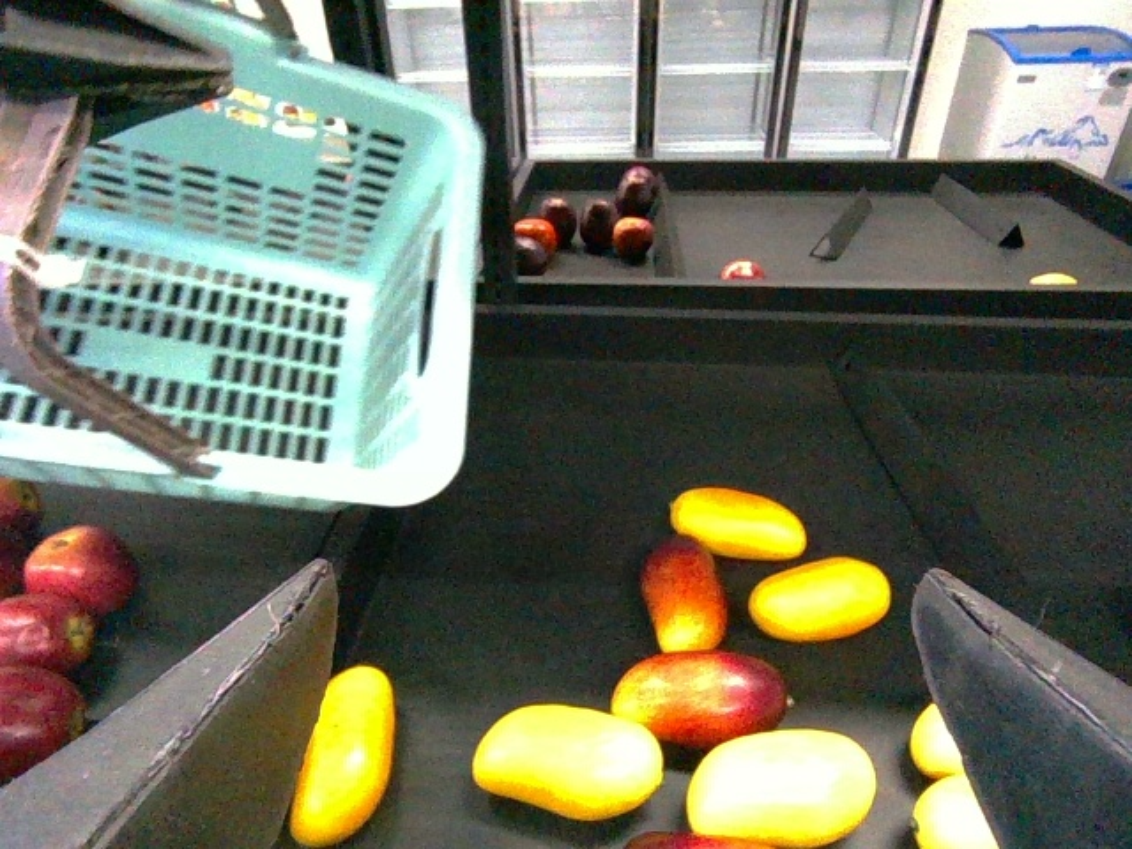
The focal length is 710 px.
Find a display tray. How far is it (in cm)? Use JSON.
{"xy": [543, 618], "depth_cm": 60.2}
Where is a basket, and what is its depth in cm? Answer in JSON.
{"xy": [273, 239], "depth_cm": 58.4}
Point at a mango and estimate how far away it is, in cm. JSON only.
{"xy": [588, 764], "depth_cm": 44.4}
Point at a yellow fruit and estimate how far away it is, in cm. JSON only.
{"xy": [791, 787], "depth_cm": 42.8}
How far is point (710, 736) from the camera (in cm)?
48.3
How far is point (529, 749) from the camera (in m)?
0.454
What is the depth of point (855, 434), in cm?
82.7
